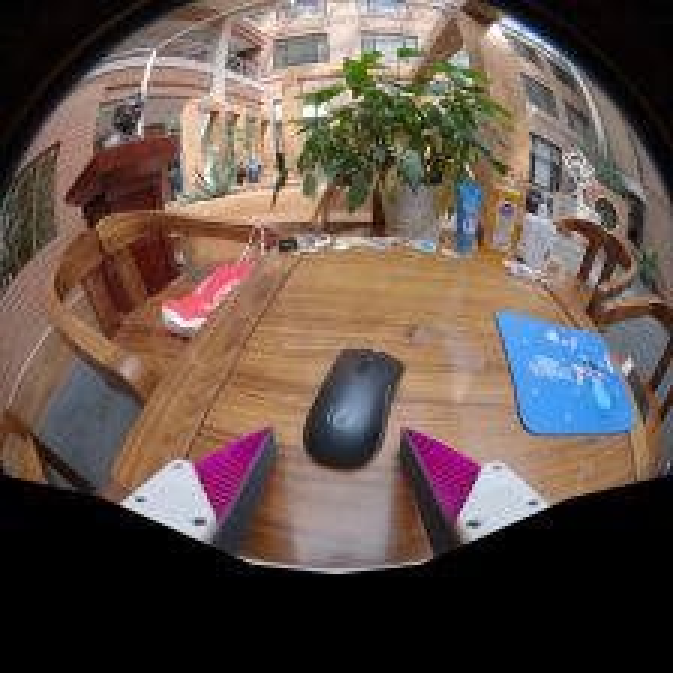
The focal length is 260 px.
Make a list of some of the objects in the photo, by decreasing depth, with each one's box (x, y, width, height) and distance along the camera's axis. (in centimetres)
- red and white bag: [162, 228, 96, 108], 53.3 cm
- yellow bottle: [481, 171, 42, 90], 46.1 cm
- white bottle: [517, 204, 39, 66], 45.4 cm
- blue tube: [457, 183, 24, 72], 45.1 cm
- black computer mouse: [303, 349, 100, 120], 18.2 cm

